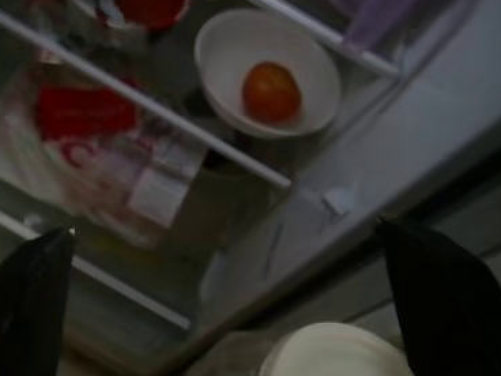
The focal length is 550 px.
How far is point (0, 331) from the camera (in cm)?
7.3
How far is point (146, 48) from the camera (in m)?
0.568
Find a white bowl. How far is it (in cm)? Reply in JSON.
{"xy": [241, 38], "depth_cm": 62.0}
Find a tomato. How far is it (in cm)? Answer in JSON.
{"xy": [271, 93], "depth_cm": 57.1}
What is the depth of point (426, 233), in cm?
9.6
